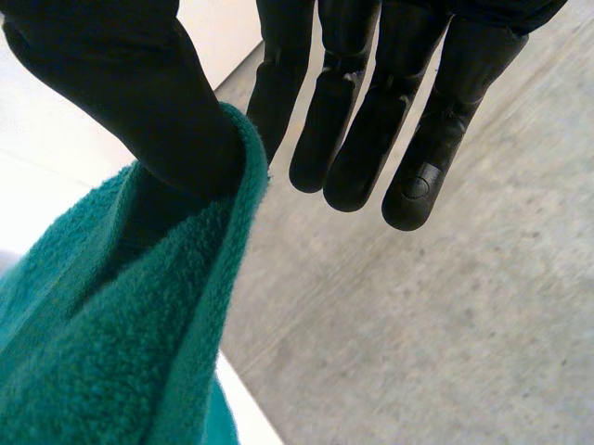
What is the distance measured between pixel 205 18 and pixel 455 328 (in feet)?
2.638

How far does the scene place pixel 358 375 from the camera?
2.142 ft

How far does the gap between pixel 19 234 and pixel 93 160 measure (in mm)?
328

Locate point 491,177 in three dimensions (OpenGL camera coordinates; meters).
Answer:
(0.359, 0.076, -0.661)

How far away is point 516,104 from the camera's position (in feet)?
2.222

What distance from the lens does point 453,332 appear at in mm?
618

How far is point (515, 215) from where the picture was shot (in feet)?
2.068

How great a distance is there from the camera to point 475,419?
1.885 ft

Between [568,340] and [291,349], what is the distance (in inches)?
18.02

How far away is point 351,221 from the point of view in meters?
0.733

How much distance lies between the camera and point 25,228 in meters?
0.587

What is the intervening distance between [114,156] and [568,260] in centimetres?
95.1

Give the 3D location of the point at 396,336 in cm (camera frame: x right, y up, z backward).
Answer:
(18.3, -20.7, -64.8)

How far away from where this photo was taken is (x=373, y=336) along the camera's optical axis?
0.662 m

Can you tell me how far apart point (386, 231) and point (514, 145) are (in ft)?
0.911

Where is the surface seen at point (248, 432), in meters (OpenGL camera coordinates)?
(-0.077, -0.362, -0.616)

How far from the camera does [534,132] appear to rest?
65.4 centimetres

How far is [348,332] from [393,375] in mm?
104
